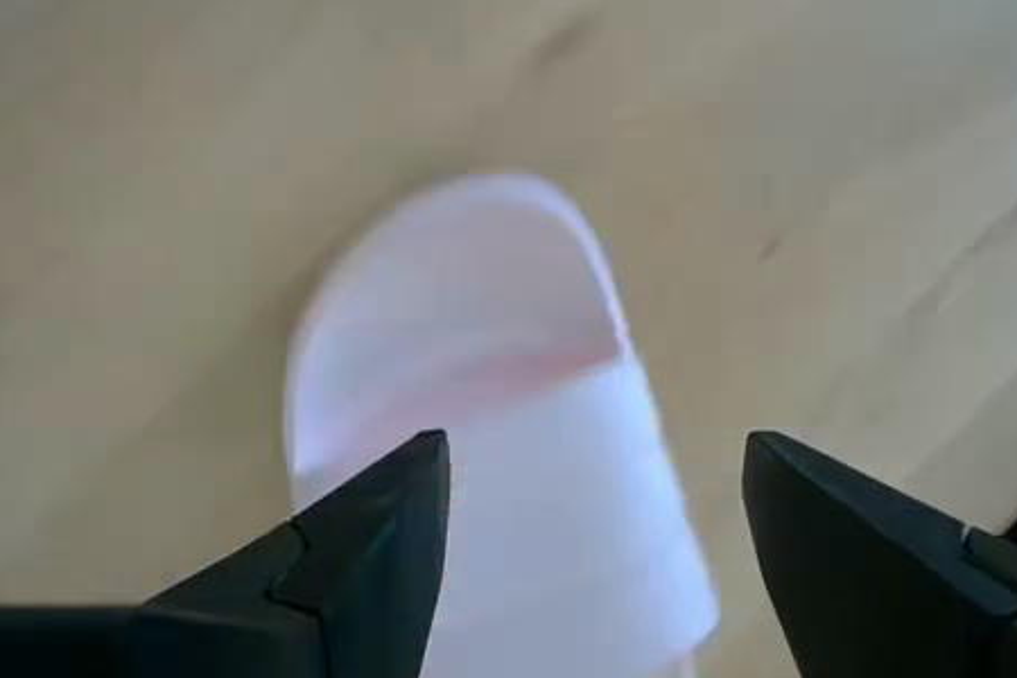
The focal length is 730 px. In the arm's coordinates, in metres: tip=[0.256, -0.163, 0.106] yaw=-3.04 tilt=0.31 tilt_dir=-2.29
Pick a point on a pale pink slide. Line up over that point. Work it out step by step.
Pale pink slide: pixel (462, 337)
Going straight down, the gripper lands at: (460, 349)
Error right in the image ≈ 0.000 m
Error up in the image ≈ 0.004 m
Image right, in the arm's axes = (cos(yaw), sin(yaw)) = (cos(-3.04), sin(-3.04)) = (-0.995, -0.101)
Image up, in the arm's axes = (-sin(yaw), cos(yaw)) = (0.101, -0.995)
Move = error right × image right + error up × image up = 0.000 × (-0.995, -0.101) + 0.004 × (0.101, -0.995) = (0.000, -0.004) m
New position = tip + move = (0.256, -0.163) + (0.000, -0.004) = (0.256, -0.167) m
Length of the move = √(0.000² + (-0.004)²) = 0.004 m
Lined up before the move (within 0.02 m)? 0.004 < 0.02, so yes
